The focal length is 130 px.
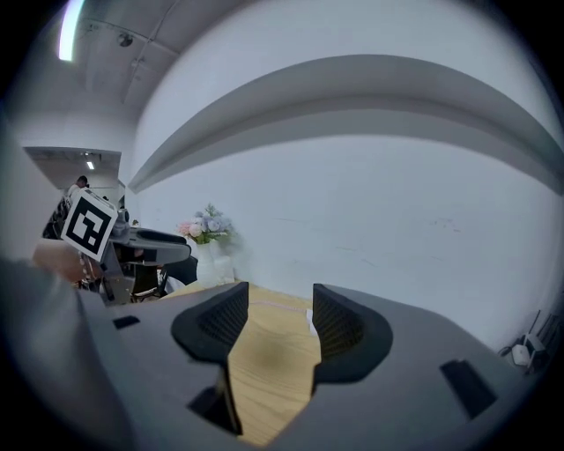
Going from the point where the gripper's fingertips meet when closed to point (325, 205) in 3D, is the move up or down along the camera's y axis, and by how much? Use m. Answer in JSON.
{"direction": "up", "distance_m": 0.107}

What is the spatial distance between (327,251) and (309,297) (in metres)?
0.192

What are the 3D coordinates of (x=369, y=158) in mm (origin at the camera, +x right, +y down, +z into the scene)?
(265, -196, 339)

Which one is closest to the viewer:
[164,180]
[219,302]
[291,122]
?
[219,302]

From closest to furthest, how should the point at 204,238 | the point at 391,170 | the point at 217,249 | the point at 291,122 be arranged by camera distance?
the point at 391,170 < the point at 291,122 < the point at 204,238 < the point at 217,249

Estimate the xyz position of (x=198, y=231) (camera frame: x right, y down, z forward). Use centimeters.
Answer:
(-29.9, 3.1, 43.1)

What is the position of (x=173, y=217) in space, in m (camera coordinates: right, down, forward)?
(-0.820, -0.041, 0.836)

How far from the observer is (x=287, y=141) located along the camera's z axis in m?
0.437

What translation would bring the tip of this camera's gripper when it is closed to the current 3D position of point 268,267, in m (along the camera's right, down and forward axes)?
(-0.049, 0.126, 0.407)

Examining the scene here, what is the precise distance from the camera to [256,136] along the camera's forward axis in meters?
0.485

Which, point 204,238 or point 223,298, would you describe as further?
point 204,238

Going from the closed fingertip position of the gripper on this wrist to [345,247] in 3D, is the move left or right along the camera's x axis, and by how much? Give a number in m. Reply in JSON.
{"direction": "right", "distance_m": 0.204}

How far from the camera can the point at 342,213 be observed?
1.278ft

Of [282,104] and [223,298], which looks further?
[282,104]

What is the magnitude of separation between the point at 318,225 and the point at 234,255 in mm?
401

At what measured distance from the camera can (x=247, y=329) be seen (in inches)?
12.73

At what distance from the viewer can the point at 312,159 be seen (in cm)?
41.1

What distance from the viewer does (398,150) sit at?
0.974 feet

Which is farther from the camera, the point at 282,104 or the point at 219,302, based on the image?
the point at 282,104

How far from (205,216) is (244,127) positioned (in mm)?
427

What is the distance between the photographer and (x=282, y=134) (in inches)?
17.38

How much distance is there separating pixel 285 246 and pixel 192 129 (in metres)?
0.712

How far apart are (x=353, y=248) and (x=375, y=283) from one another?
141mm

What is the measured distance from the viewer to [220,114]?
0.438 meters

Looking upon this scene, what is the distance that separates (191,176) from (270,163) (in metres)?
0.551

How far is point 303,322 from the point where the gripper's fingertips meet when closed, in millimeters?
353

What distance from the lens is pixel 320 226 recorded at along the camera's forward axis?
0.421 m
